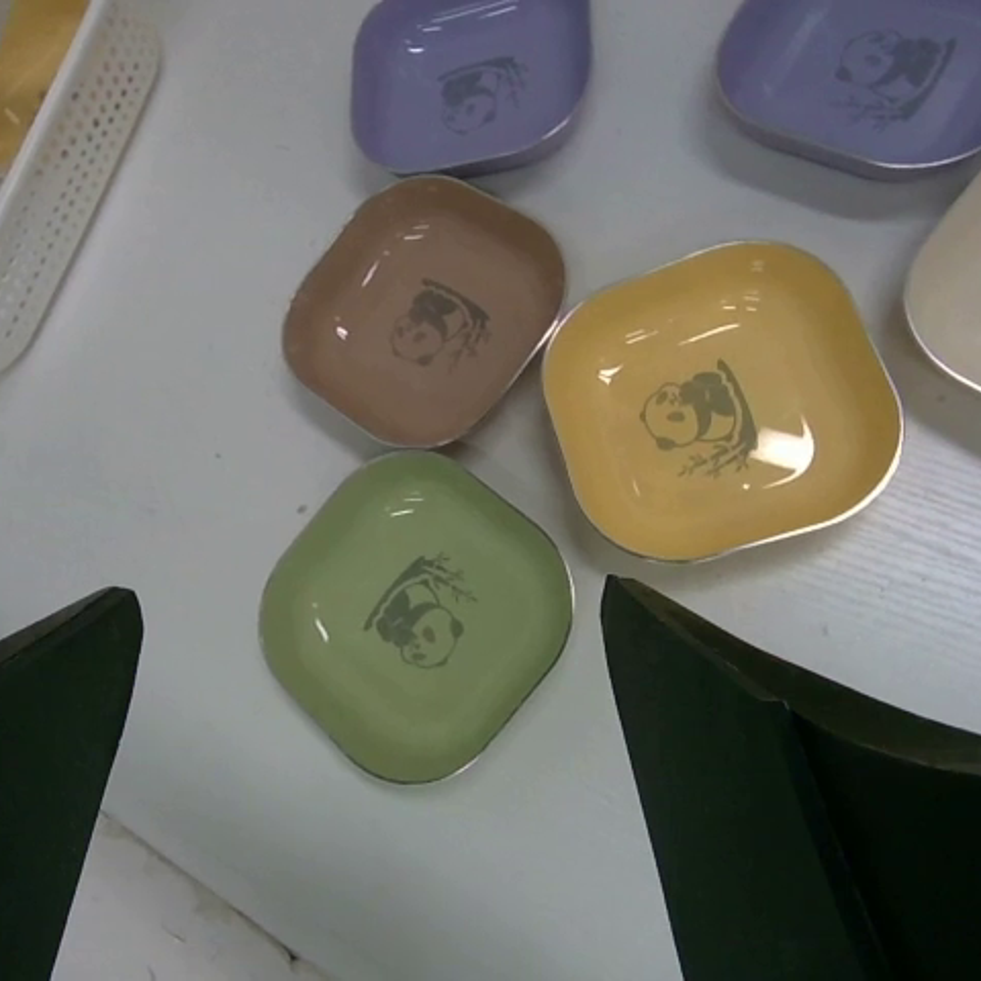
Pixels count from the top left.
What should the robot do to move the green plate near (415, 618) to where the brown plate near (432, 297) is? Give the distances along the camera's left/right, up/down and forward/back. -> Right: 1.0 centimeters; up: 17.8 centimeters; forward: 4.7 centimeters.
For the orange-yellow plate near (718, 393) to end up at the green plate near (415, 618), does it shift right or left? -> Left.
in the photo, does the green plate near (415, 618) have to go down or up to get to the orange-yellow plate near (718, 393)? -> Up.
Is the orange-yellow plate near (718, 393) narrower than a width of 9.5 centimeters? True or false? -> False.
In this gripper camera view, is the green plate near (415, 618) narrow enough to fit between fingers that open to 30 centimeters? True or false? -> True.
